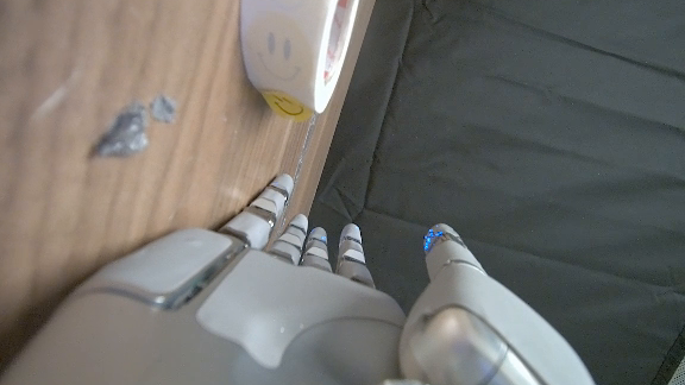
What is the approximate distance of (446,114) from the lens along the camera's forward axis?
51.1 centimetres

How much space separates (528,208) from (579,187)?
0.299 feet

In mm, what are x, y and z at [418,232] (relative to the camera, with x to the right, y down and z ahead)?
(152, 76, 535)

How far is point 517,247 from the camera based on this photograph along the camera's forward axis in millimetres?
516

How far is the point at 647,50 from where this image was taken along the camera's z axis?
46.6cm

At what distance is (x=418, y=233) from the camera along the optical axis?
21.06 inches

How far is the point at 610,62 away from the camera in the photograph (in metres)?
0.473

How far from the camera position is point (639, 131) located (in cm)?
47.6

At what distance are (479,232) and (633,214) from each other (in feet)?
0.860

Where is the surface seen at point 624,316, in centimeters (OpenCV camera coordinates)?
(53.8, 22.0, 50.5)

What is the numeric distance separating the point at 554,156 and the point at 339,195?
0.404 meters

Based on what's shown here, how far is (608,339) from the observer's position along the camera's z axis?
511 millimetres

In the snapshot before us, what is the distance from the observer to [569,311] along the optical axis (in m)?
0.515

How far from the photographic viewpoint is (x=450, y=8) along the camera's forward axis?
0.505 metres

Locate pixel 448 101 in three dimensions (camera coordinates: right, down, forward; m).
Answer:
(0.199, -0.157, 0.509)

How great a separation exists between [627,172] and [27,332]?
0.720 m

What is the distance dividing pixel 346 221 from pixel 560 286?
0.431 m

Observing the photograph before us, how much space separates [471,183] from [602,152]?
0.735ft
